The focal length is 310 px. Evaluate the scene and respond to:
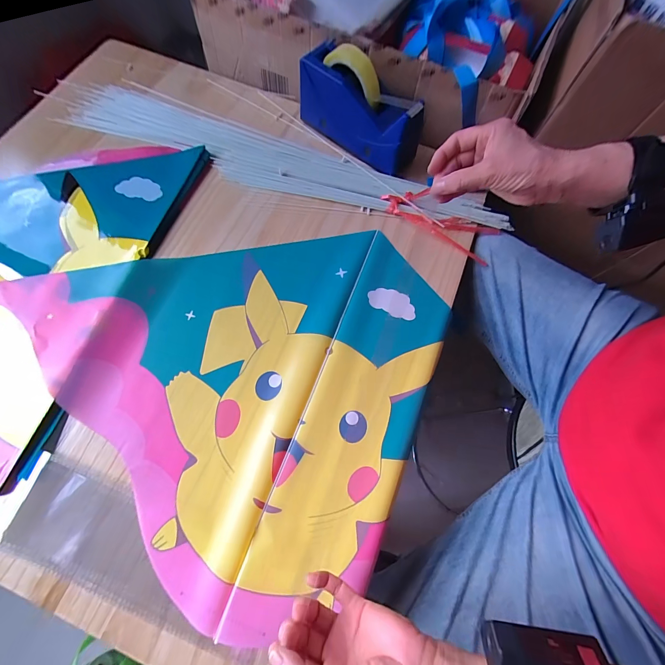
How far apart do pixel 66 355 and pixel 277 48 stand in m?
0.623

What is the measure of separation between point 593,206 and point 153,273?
1.738 feet

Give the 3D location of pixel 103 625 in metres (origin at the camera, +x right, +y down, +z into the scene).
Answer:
(-0.231, 0.296, 0.316)

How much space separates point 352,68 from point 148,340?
49.8 centimetres

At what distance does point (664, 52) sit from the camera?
0.403 meters

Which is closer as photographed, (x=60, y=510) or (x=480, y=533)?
(x=60, y=510)

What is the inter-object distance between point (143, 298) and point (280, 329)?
19.3cm

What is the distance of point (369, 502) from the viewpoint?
0.361 meters

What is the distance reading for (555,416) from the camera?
1.365 ft

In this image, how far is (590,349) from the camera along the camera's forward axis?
40.9 centimetres

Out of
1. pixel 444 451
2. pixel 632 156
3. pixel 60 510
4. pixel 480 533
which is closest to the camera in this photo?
pixel 632 156

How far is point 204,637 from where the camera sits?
315mm

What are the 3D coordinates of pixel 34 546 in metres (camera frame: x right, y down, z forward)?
(-0.316, 0.227, 0.332)

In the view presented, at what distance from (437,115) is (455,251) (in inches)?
10.04

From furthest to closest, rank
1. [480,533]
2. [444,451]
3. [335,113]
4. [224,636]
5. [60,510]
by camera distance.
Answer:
1. [444,451]
2. [335,113]
3. [480,533]
4. [60,510]
5. [224,636]

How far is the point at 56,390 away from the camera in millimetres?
376

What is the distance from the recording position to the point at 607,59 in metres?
0.399

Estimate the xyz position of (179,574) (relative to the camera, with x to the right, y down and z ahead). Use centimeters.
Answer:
(-16.1, 25.5, 33.0)

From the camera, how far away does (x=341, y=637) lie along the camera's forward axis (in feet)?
0.871

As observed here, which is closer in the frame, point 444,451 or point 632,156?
point 632,156

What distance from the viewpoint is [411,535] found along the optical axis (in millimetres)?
778

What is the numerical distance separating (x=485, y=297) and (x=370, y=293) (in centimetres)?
19.0

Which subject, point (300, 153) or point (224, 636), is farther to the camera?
point (300, 153)
